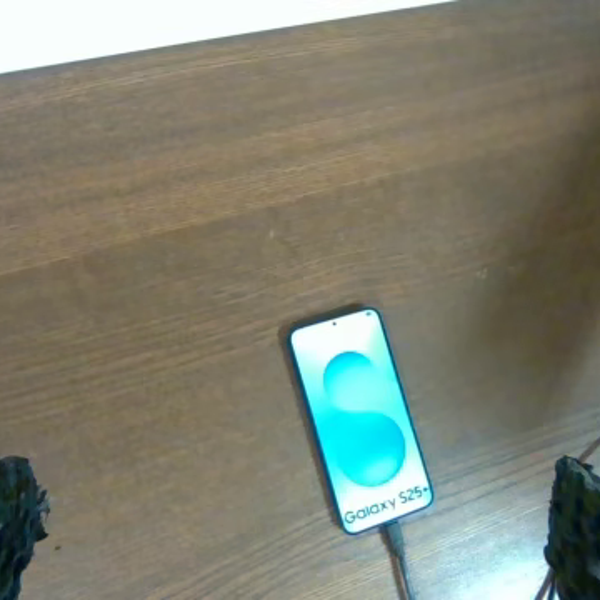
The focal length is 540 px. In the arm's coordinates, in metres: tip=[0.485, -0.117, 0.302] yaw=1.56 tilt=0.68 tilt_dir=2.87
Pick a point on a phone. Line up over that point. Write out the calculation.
Phone: at (339, 347)
Spot straight below the gripper: (213, 429)
Gap right in the picture: about 0.091 m
Gap up in the picture: about 0.062 m
Picture right, in the arm's axes = (cos(yaw), sin(yaw)) = (cos(1.56), sin(1.56)) = (0.011, 1.000)
Picture up, in the arm's axes = (-sin(yaw), cos(yaw)) = (-1.000, 0.011)
Move = gap right * picture right + gap up * picture up = 0.091 * (0.011, 1.000) + 0.062 * (-1.000, 0.011) = (-0.061, 0.092) m
Target = tip + move = (0.485, -0.117) + (-0.061, 0.092) = (0.424, -0.025) m
Distance to move = sqrt((-0.061)^2 + 0.092^2) = 0.110 m
Lined up before the move (within 0.02 m)? 0.110 >= 0.02, so no
